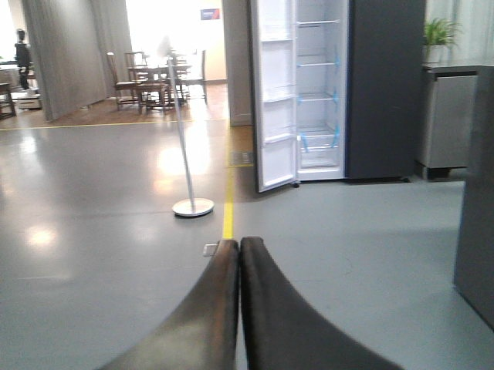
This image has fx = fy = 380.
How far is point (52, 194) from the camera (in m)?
3.023
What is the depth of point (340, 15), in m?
2.610
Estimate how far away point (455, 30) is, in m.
3.047
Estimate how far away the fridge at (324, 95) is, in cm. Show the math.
Real size ~ 116.7 cm
Edge pixels: (252, 95), (419, 95)
Size in pixels = 419 - 252 = 167 px
Depth = focal length * real size / size in pixels = 380 * 116.7 / 167 = 265.5 cm
